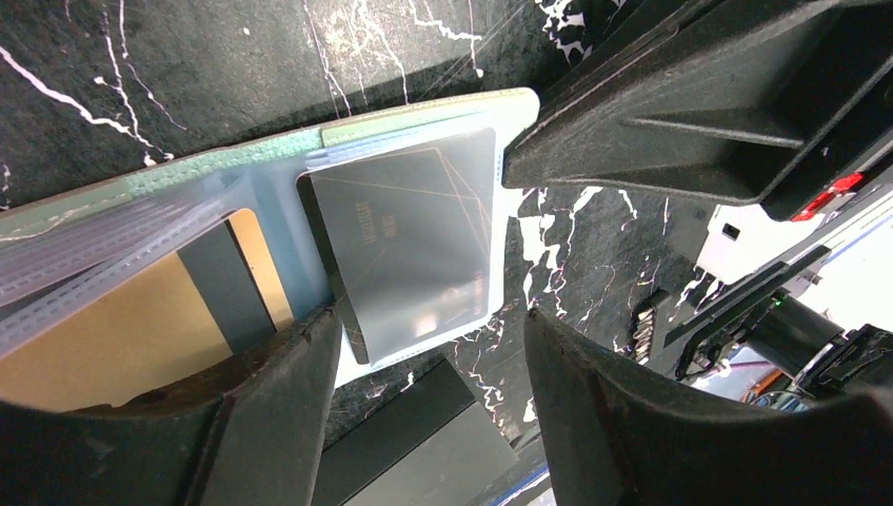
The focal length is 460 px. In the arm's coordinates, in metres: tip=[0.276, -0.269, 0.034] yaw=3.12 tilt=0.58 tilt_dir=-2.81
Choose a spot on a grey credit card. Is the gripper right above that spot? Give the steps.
Grey credit card: pixel (405, 248)
Spot straight below the gripper: (417, 294)
Error right in the image ≈ -0.003 m
Error up in the image ≈ 0.021 m
Image right, in the arm's axes = (cos(yaw), sin(yaw)) = (cos(3.12), sin(3.12)) = (-1.000, 0.022)
Image up, in the arm's axes = (-sin(yaw), cos(yaw)) = (-0.022, -1.000)
Move = error right × image right + error up × image up = -0.003 × (-1.000, 0.022) + 0.021 × (-0.022, -1.000) = (0.003, -0.021) m
Target = tip + move = (0.276, -0.269) + (0.003, -0.021) = (0.279, -0.290) m
Length of the move = √(0.003² + (-0.021)²) = 0.021 m
Lined up (within 0.02 m)? 0.021 ≥ 0.02, so no
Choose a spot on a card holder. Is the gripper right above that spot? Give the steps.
Card holder: pixel (421, 111)
Spot straight below the gripper: (417, 294)
Error right in the image ≈ 0.002 m
Error up in the image ≈ 0.064 m
Image right, in the arm's axes = (cos(yaw), sin(yaw)) = (cos(3.12), sin(3.12)) = (-1.000, 0.022)
Image up, in the arm's axes = (-sin(yaw), cos(yaw)) = (-0.022, -1.000)
Move = error right × image right + error up × image up = 0.002 × (-1.000, 0.022) + 0.064 × (-0.022, -1.000) = (-0.003, -0.064) m
Target = tip + move = (0.276, -0.269) + (-0.003, -0.064) = (0.273, -0.333) m
Length of the move = √((-0.003)² + (-0.064)²) = 0.064 m
Lined up (within 0.02 m)? 0.064 ≥ 0.02, so no
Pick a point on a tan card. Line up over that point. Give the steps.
Tan card: pixel (106, 342)
Spot straight below the gripper: (417, 294)
Error right in the image ≈ -0.085 m
Error up in the image ≈ 0.023 m (measured parallel to the ground, though from here the point appears below the landing spot)
Image right, in the arm's axes = (cos(yaw), sin(yaw)) = (cos(3.12), sin(3.12)) = (-1.000, 0.022)
Image up, in the arm's axes = (-sin(yaw), cos(yaw)) = (-0.022, -1.000)
Move = error right × image right + error up × image up = -0.085 × (-1.000, 0.022) + 0.023 × (-0.022, -1.000) = (0.084, -0.025) m
Target = tip + move = (0.276, -0.269) + (0.084, -0.025) = (0.360, -0.294) m
Length of the move = √(0.084² + (-0.025)²) = 0.088 m
Already lined up (within 0.02 m)? 0.088 ≥ 0.02, so no
